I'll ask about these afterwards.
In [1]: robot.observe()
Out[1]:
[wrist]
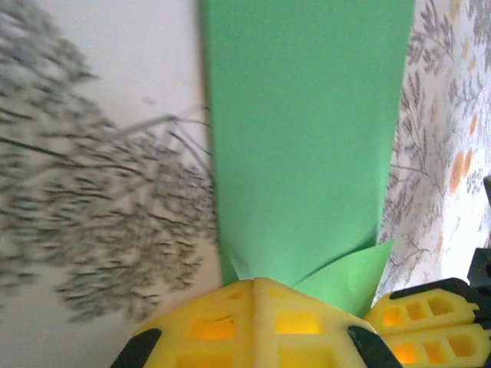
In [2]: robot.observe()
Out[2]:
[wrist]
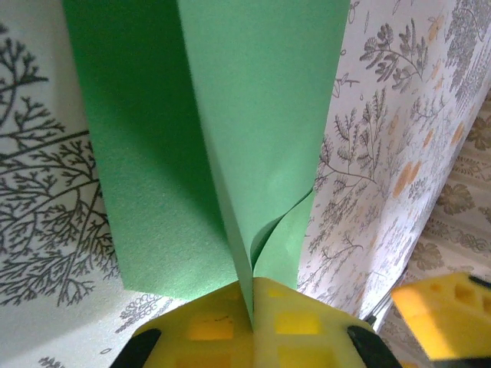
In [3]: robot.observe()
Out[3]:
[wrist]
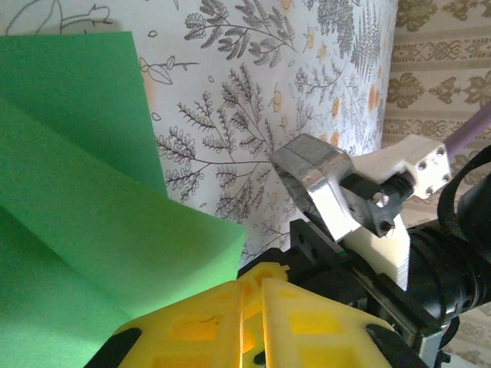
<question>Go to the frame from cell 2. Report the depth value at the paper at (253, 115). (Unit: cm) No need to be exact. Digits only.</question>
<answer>10</answer>
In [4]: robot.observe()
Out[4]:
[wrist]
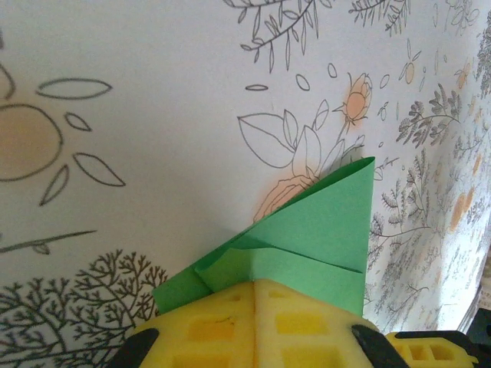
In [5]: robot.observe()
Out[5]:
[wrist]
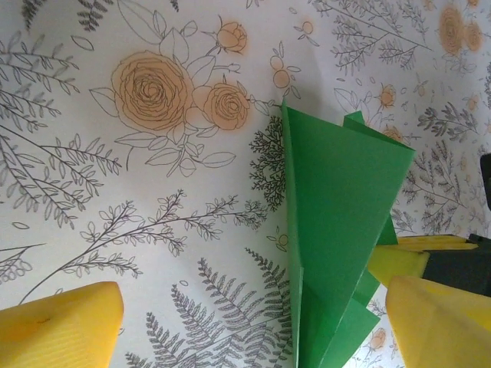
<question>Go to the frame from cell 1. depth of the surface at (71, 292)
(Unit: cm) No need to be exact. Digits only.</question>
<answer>6</answer>
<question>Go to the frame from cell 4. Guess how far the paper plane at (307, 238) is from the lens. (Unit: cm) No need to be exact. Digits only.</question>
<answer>11</answer>
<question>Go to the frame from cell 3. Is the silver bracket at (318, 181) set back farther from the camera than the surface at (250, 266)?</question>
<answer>Nope</answer>
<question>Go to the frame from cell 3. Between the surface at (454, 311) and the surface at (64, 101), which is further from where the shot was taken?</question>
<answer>surface at (454, 311)</answer>
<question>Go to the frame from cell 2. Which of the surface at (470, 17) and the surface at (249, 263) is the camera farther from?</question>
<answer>surface at (470, 17)</answer>
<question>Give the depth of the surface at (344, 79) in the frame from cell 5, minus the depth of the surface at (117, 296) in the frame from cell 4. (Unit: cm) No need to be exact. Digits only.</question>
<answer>15</answer>
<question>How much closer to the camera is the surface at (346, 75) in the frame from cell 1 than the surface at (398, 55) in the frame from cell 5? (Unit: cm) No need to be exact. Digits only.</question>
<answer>13</answer>
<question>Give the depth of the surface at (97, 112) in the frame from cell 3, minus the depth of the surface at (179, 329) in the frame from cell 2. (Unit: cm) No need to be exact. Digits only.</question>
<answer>3</answer>
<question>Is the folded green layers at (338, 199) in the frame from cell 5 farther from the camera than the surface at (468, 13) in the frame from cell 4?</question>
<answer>Nope</answer>
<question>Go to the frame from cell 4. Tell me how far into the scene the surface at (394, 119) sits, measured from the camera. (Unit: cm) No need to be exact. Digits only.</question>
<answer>14</answer>
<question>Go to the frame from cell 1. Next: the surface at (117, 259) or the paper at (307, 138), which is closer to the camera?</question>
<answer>surface at (117, 259)</answer>
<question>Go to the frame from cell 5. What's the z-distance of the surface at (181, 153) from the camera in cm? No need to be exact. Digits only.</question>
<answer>16</answer>
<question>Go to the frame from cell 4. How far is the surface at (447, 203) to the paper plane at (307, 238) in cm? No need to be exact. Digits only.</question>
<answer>21</answer>
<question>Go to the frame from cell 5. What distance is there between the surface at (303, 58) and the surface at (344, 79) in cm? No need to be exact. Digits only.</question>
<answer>4</answer>
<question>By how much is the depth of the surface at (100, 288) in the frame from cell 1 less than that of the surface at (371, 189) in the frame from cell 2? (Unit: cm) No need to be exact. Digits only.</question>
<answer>16</answer>
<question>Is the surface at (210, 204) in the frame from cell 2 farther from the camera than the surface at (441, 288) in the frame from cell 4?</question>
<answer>Nope</answer>
